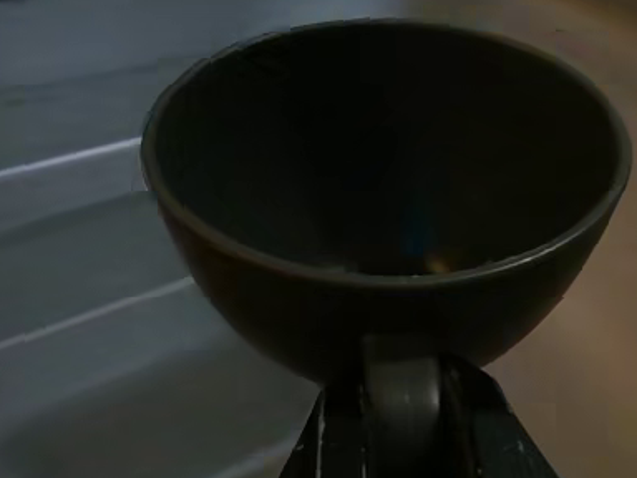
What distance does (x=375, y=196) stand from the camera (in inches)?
6.84

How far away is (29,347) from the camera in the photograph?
493 millimetres

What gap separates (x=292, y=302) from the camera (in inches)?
3.99

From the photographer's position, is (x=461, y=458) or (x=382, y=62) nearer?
(x=461, y=458)

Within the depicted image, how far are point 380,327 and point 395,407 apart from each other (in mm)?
14

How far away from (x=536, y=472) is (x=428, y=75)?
0.10 m

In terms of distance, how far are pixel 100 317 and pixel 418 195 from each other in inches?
15.56

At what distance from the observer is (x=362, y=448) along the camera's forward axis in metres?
0.08

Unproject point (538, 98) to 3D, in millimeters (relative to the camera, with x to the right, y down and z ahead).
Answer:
(47, -30, 141)

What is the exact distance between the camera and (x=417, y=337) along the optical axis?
9.9cm

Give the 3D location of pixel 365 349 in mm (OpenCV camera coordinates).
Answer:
(7, 16, 99)

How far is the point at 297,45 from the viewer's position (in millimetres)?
151

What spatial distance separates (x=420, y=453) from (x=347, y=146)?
0.307 ft

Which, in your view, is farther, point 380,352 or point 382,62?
point 382,62

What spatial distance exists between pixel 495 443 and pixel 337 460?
19 millimetres

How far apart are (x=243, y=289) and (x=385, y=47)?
7.7 cm

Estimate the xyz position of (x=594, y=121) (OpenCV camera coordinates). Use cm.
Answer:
(5.1, -2.2, 12.3)

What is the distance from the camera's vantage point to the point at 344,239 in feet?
0.59

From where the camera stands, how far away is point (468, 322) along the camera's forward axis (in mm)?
102

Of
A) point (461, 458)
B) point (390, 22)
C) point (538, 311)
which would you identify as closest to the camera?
point (461, 458)

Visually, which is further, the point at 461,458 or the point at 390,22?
the point at 390,22

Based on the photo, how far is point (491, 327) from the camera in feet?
0.34

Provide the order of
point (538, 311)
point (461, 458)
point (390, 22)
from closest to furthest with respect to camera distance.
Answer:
point (461, 458) → point (538, 311) → point (390, 22)
